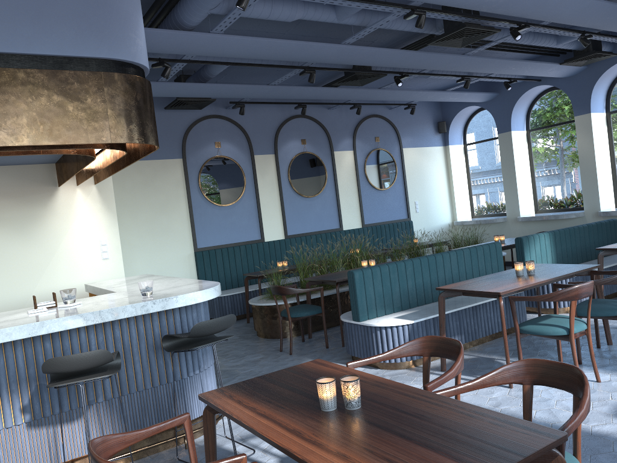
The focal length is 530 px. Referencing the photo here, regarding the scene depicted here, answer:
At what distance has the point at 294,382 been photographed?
8.36 ft

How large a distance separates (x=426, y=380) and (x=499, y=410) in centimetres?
118

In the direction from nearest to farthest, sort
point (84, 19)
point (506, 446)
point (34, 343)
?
1. point (506, 446)
2. point (34, 343)
3. point (84, 19)

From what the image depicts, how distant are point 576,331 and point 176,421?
10.1ft

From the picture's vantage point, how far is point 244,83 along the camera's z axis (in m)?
9.18

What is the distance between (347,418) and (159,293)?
225 cm

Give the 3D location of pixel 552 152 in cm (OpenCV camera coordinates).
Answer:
(472, -153, 1034)

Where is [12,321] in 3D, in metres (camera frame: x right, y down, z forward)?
(-1.85, 0.56, 3.35)

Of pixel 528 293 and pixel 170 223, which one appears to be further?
pixel 170 223

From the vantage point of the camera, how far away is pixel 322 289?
6.03m

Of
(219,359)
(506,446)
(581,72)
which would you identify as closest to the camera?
(506,446)

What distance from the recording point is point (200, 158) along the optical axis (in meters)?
8.84

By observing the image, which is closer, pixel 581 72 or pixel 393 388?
pixel 393 388

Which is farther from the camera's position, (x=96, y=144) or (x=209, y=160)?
(x=209, y=160)

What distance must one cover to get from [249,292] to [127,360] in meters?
4.95

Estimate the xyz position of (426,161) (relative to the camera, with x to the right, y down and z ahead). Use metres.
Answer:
(2.57, -1.51, 11.61)

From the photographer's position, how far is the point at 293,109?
983 centimetres

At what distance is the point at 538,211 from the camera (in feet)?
35.2

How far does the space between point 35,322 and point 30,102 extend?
56.0 inches

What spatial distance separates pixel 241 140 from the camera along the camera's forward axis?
9.25 m

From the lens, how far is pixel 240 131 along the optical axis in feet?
30.3

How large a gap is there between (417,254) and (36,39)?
6.42 m

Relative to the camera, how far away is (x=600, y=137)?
30.4 feet
